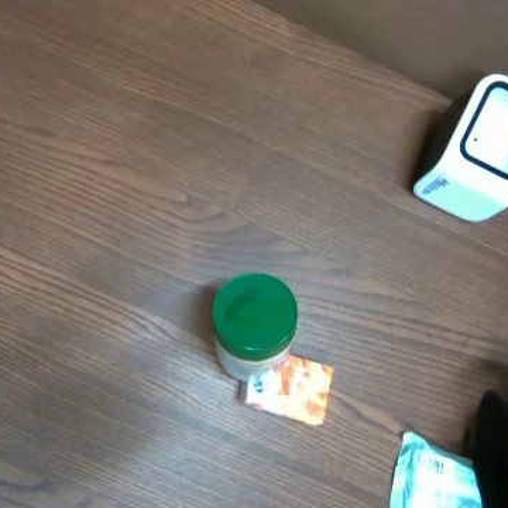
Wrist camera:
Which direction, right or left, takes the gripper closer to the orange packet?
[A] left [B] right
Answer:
[B]
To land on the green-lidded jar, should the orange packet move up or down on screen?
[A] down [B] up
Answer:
[B]
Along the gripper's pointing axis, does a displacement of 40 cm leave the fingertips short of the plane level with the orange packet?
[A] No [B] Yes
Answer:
[A]
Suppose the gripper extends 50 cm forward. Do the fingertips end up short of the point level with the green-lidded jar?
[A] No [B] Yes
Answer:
[A]
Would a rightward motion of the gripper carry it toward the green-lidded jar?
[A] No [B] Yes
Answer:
[B]
